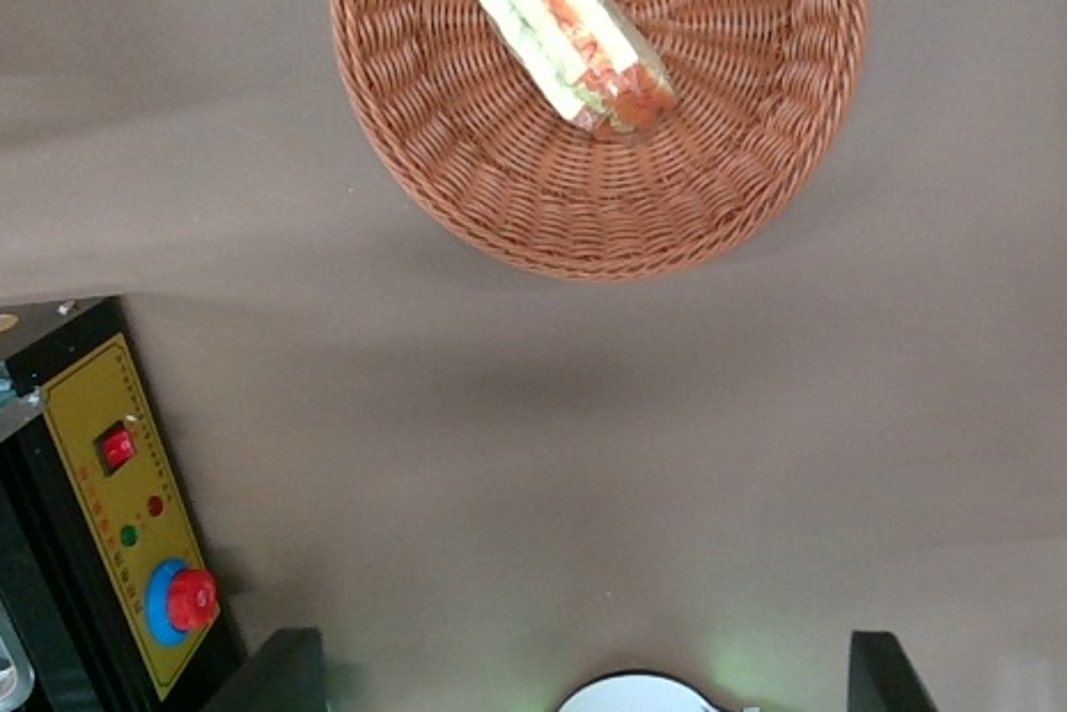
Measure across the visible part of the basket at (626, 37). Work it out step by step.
Physical span: about 29.0 cm
Opposite edges: (336, 37), (863, 37)
Span in the image = 863 - 336 = 527 px
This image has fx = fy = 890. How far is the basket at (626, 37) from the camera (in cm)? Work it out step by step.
Distance from the camera = focal length * physical span / span in the image = 890 * 29.0 / 527 = 49.0 cm
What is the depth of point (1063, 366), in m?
0.64
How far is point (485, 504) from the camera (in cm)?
66.5
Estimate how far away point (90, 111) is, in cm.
54.8
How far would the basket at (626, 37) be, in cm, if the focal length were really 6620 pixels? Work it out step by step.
Distance from the camera = focal length * physical span / span in the image = 6620 * 29.0 / 527 = 364.3 cm
